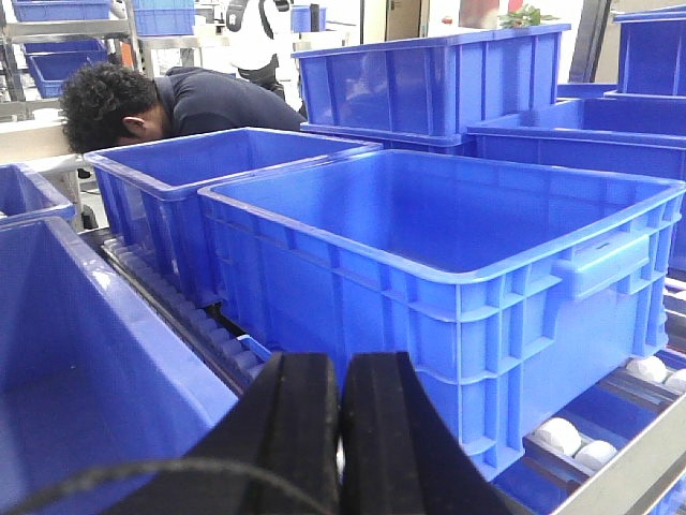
* **camera-to-blue bin @ 450,279 distance:** 324 millimetres
* **the moulded handle lip @ 600,263 or point 476,472 farther away:** the moulded handle lip @ 600,263
* **direct distance point 407,279–point 30,400:** 417 millimetres
* **camera depth of the worker @ 162,102:** 1496 millimetres
* **point 590,124 z distance from camera:** 1058 millimetres
* **distance the worker @ 162,102 to the blue bin @ 450,279:** 1352 millimetres
* **point 481,170 z distance from camera:** 644 millimetres
